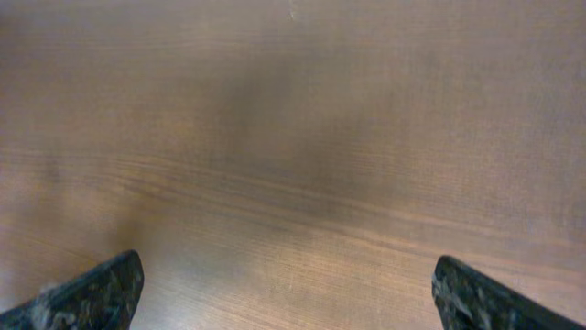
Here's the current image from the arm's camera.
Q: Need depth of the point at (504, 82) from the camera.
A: 0.224 meters
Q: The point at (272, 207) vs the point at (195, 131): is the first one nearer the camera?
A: yes
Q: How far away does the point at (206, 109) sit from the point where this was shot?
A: 0.303 meters
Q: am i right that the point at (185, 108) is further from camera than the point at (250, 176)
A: yes
